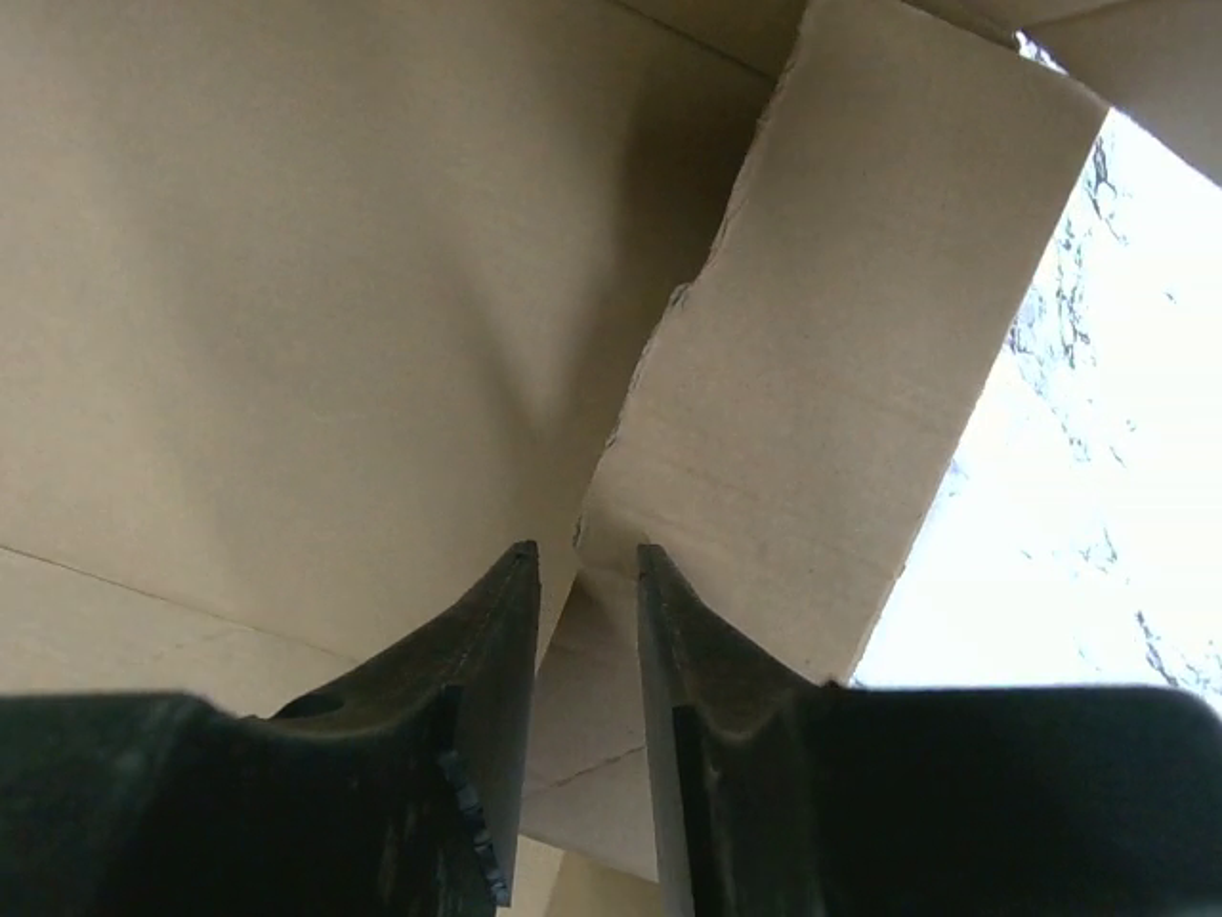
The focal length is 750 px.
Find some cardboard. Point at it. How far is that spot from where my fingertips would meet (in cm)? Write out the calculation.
Where the fingertips would meet: at (587, 562), depth ≈ 14.9 cm
Cardboard: at (804, 392), depth ≈ 14.4 cm
Forward = object depth − fingertip depth = 14.4 − 14.9 = -0.5 cm
Right of the fingertips ≈ 4.2 cm
Down from the fingertips ≈ -3.3 cm
Straight-line distance = √(forward² + right² + down²) = √((-0.5)² + 4.2² + (-3.3)²) = 5.4 cm
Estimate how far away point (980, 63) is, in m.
0.135
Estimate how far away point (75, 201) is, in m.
0.182
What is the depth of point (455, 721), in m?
0.076
